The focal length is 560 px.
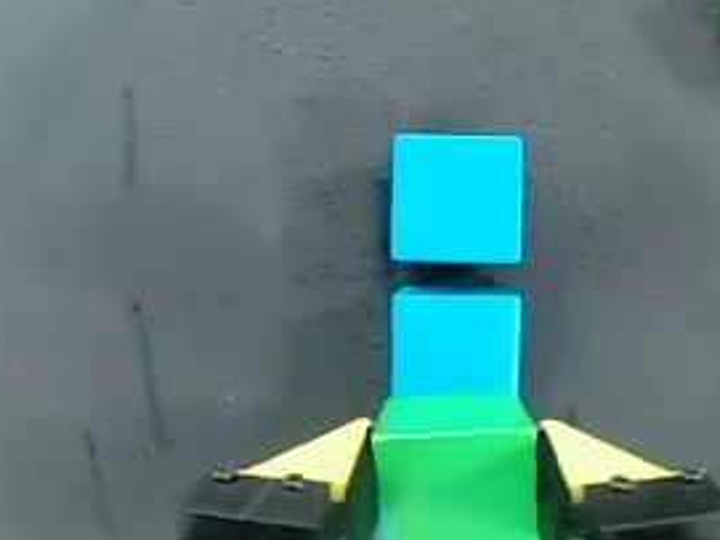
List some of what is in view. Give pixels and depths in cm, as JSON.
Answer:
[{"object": "green cube", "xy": [458, 477], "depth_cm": 9.6}]

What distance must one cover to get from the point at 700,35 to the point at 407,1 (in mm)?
93

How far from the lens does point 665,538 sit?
0.217 ft

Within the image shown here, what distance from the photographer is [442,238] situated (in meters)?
0.127

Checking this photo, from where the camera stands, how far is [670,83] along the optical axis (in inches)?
5.58

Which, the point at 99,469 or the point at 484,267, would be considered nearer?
the point at 484,267

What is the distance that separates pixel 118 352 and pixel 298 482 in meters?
0.113

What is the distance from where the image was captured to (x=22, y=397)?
0.185 meters

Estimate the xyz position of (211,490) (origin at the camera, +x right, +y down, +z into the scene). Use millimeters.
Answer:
(-26, 37, 86)

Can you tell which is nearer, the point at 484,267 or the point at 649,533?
the point at 649,533

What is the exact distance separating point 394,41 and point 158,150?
3.25 inches

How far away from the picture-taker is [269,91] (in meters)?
0.163

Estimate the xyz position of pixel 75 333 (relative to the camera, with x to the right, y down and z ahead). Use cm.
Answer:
(-10.1, 2.4, 17.9)

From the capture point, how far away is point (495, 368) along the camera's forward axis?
126 mm

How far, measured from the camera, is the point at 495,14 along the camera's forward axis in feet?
0.493

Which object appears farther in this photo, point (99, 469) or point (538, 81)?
point (99, 469)

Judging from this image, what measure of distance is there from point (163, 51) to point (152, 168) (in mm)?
39

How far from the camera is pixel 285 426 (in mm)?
167
